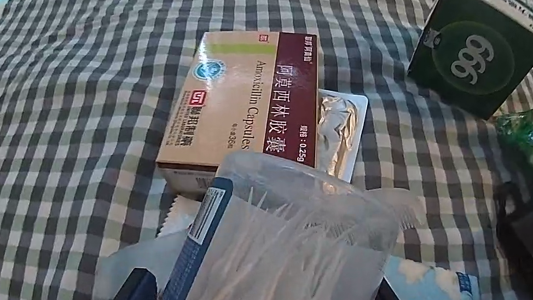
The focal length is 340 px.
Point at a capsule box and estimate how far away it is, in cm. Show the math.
Position in the image: (247, 107)
Edge pixels: (172, 113), (316, 117)
Apparent span = √((316 - 172)² + (117 - 113)²) = 144 px
Real span ≈ 7.2 cm
Distance = focal length · real span / apparent span = 340 · 7.2 / 144 = 17.0 cm
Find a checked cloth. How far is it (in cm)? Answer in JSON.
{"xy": [39, 118], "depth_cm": 20.4}
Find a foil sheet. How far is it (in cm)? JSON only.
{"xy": [340, 129], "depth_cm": 19.9}
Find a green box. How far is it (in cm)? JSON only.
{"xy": [476, 52], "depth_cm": 17.2}
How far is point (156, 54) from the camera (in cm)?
22.8
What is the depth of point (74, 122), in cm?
20.1
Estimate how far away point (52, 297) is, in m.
0.14
